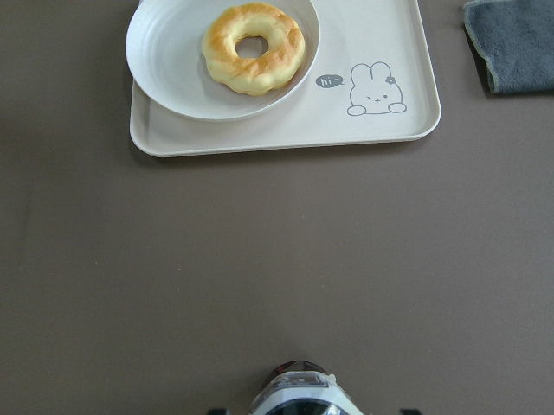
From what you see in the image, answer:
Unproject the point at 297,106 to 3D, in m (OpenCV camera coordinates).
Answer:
(0.020, -0.102, 0.409)

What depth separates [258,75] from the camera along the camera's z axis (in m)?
0.388

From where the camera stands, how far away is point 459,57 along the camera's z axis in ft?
1.393

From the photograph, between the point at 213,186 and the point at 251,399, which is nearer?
the point at 251,399

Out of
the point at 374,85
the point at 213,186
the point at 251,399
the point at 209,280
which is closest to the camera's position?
the point at 251,399

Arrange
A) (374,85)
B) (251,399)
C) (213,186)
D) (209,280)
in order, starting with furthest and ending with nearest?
(374,85)
(213,186)
(209,280)
(251,399)

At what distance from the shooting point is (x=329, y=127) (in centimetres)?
40.0

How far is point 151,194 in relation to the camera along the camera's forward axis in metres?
0.387

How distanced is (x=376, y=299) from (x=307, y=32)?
28.0 centimetres

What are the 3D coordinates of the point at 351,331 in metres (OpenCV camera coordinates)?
(0.063, 0.107, 0.340)

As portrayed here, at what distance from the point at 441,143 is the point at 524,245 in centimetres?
11.8

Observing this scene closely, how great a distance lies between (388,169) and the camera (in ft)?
1.267

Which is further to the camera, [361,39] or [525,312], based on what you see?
[361,39]

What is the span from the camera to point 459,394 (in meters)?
0.322

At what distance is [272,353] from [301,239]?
0.102 metres

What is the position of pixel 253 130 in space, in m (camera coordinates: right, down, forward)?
(-0.025, -0.076, 0.401)

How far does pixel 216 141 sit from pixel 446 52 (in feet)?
0.861

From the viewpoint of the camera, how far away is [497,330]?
0.336 m

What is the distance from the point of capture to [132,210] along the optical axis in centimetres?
38.2

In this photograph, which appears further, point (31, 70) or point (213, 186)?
point (31, 70)

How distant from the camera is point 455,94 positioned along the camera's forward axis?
41.0 cm

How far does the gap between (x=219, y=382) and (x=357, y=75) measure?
0.324 metres

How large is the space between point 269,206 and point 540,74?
30.3cm
